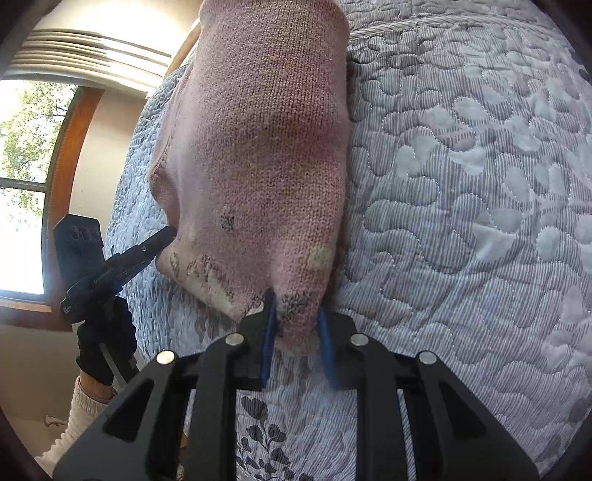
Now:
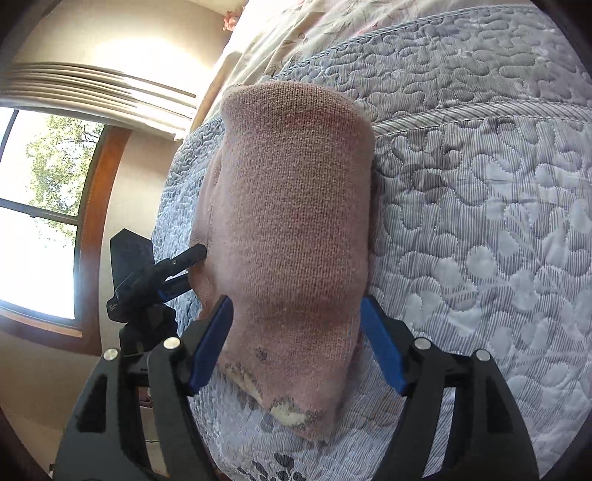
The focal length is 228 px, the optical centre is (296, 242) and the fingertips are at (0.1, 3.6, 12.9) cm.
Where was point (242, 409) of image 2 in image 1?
[200, 341]
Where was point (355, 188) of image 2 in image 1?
[332, 45]
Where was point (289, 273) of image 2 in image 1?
[262, 97]
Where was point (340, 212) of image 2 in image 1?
[317, 53]
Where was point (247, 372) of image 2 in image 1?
[213, 266]
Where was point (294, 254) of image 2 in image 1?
[268, 80]
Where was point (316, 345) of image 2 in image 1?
[297, 188]
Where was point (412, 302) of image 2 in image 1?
[403, 154]
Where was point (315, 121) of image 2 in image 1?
out of view
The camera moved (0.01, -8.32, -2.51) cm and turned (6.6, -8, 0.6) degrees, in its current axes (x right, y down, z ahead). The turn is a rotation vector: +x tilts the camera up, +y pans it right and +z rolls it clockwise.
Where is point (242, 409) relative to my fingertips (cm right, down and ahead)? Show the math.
Match in image 1: (200, 341)
Lens distortion: too large to triangulate
Estimated depth ≈ 21.8 cm
Right of the camera ≈ -6.7 cm
Down from the camera ≈ 20.4 cm
From the fingertips = (right, down, depth) - fingertips = (-6.7, 20.4, 21.8) - (0.1, 3.6, 12.9) = (-6.8, 16.8, 8.9) cm
Would the fingertips close on that exact spot? no
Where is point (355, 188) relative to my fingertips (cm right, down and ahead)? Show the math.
Match in image 1: (332, 45)
Lens distortion: too large to triangulate
Estimated depth ≈ 14.6 cm
Right of the camera ≈ 4.0 cm
Down from the camera ≈ -3.7 cm
From the fingertips = (right, down, depth) - fingertips = (4.0, -3.7, 14.6) - (0.1, 3.6, 12.9) = (3.9, -7.3, 1.7) cm
Would the fingertips close on that exact spot? no
